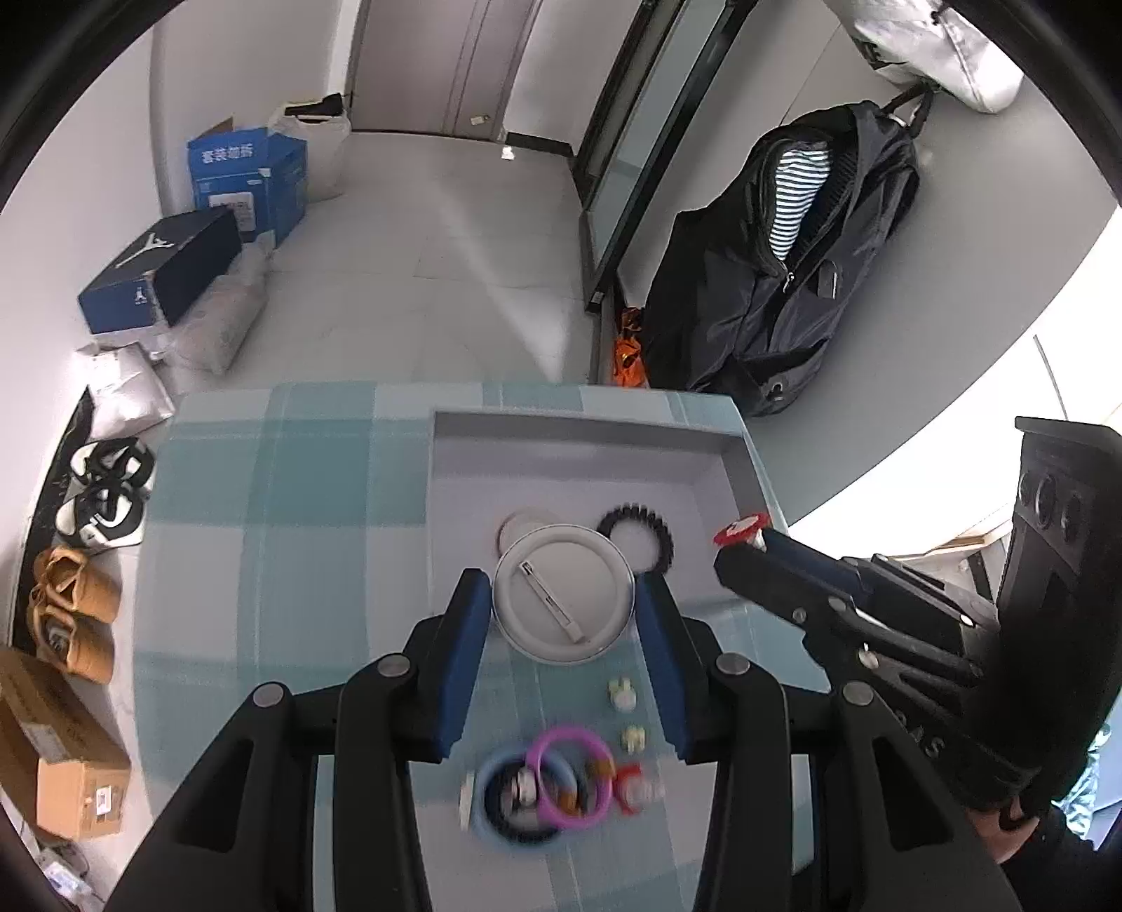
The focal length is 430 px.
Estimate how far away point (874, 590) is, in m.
0.135
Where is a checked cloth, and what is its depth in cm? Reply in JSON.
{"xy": [281, 534], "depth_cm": 19.8}
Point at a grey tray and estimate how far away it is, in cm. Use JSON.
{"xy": [583, 428], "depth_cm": 22.3}
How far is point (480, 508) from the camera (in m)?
0.238
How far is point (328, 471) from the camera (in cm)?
22.3
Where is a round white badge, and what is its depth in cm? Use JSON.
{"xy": [565, 597], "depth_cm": 12.0}
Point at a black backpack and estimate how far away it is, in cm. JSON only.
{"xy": [793, 260], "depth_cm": 35.2}
